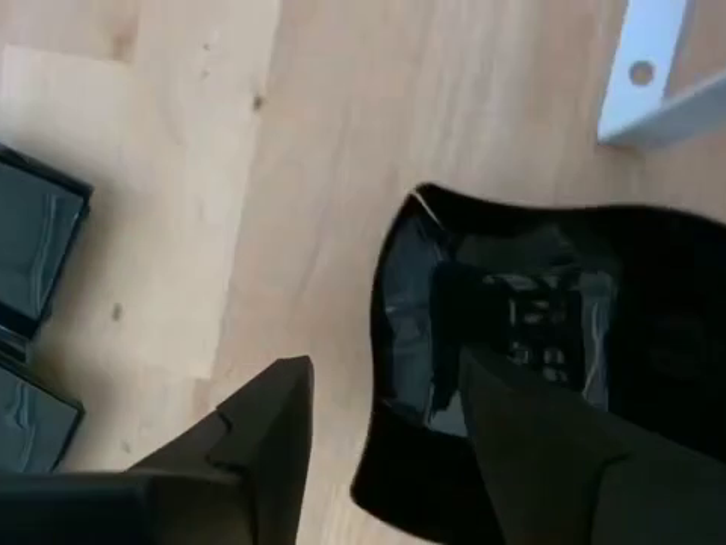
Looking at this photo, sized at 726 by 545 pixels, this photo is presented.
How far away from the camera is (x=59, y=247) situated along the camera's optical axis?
0.503 feet

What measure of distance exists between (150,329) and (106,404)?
0.032 meters

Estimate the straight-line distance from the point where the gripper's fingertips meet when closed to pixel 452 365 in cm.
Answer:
2.0

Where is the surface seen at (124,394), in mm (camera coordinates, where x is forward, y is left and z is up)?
(164, 83, -42)

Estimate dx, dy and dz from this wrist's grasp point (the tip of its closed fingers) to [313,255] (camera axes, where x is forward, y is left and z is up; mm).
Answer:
(47, 20, 26)

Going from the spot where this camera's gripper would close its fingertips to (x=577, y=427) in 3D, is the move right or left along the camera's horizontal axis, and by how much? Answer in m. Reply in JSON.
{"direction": "right", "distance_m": 0.025}

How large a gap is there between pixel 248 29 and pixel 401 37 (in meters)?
0.049

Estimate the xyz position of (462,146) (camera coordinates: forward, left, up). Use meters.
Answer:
(0.152, -0.030, 0.039)

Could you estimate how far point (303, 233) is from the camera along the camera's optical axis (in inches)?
6.18

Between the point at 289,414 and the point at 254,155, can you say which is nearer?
the point at 289,414

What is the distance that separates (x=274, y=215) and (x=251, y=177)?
1.4 cm

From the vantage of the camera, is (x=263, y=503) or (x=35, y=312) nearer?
(x=263, y=503)

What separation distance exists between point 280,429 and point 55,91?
0.154 m

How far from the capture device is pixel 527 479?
7.6 cm

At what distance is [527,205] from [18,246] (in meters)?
0.164

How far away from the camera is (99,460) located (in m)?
0.166

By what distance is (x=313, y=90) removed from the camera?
6.07 inches

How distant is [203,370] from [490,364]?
104 mm

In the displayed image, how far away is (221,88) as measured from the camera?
0.513 ft

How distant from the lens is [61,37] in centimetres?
16.0

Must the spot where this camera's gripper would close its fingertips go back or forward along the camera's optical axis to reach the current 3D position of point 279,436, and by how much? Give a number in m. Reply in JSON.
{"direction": "back", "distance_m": 0.038}

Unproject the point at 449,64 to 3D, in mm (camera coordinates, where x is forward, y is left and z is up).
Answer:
(151, -26, 63)

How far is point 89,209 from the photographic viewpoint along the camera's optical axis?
0.152 meters

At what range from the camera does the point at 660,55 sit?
14.4cm

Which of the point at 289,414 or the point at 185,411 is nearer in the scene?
the point at 289,414
